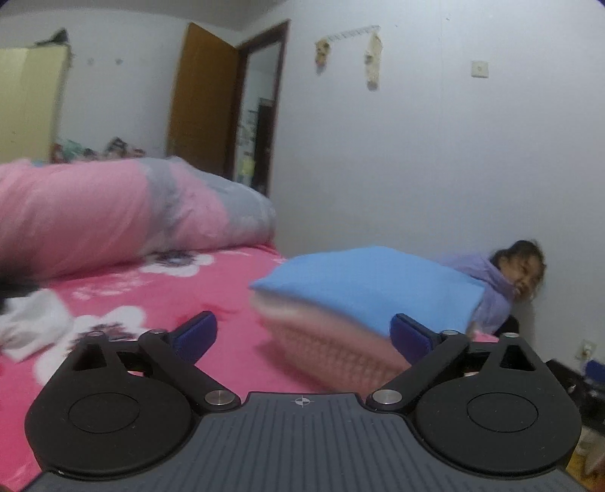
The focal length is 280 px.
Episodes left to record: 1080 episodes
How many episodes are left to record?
There are 1080 episodes left to record.
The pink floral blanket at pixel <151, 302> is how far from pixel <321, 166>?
139.7 centimetres
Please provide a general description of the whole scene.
A two-jawed gripper with dark blue pads faces a bed covered in a pink floral spread, on which lie a rolled pink and grey blanket and a pink basket-like container with blue fabric on top. A person in a lavender top leans into view on the right beside a pale wall. An open brown door and a cream-coloured cabinet are visible in the background.
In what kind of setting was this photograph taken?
The photograph appears to have been taken in a bedroom.
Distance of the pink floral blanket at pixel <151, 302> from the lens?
53.3 centimetres
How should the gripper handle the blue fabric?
It should pinch a loose edge of the fabric gently and lift it slowly, so as not to pull along whatever lies beneath it.
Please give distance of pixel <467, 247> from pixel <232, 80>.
247.5 centimetres
